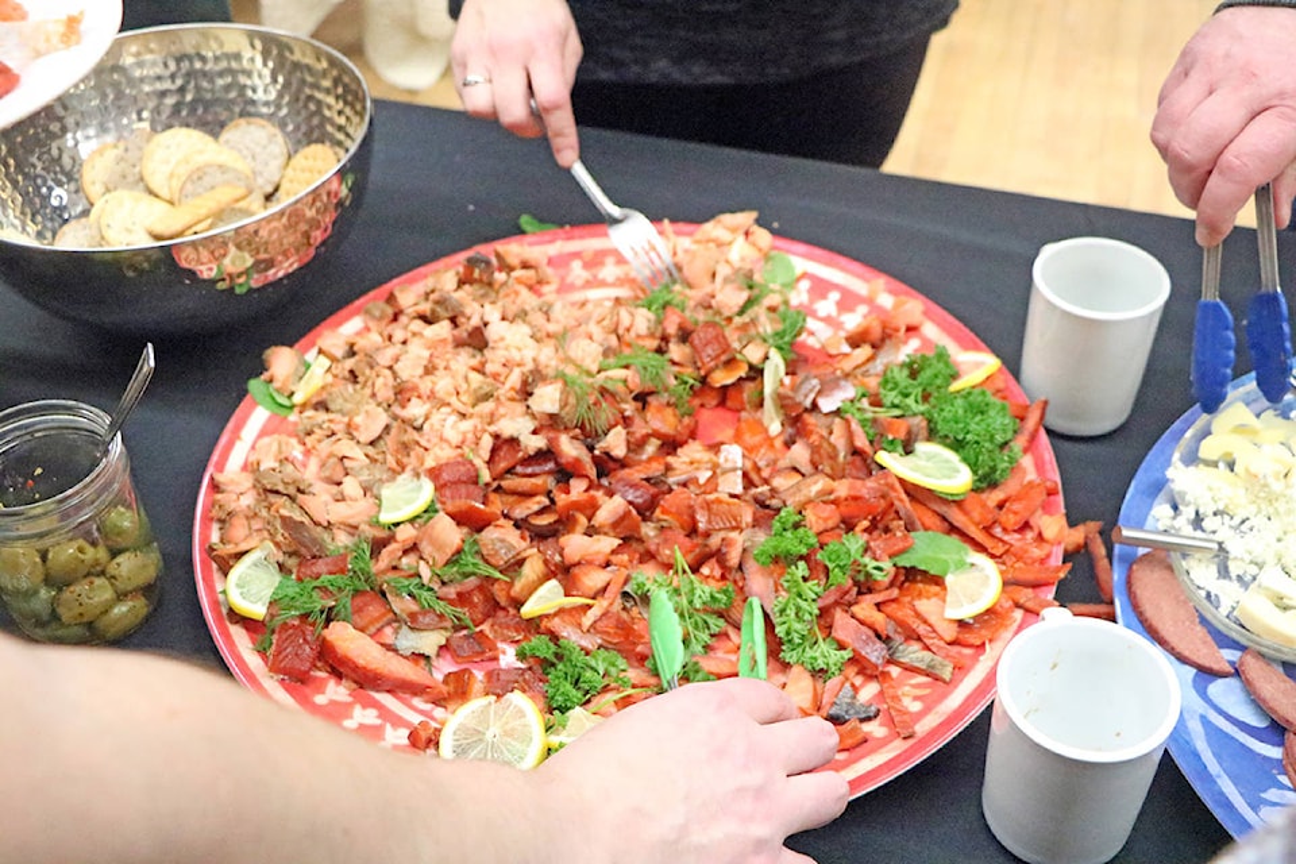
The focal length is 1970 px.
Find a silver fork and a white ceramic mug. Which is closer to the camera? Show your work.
Silver fork: pixel (631, 234), depth ≈ 116.1 cm
White ceramic mug: pixel (1091, 331), depth ≈ 101.6 cm
Depths: 101.6 < 116.1
Closer to the camera: white ceramic mug
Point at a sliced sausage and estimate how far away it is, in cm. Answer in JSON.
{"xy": [1172, 614], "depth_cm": 93.7}
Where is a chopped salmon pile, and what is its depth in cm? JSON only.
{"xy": [621, 489], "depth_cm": 104.7}
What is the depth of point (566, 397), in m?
1.075
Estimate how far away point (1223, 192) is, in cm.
95.3
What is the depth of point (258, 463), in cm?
107.4
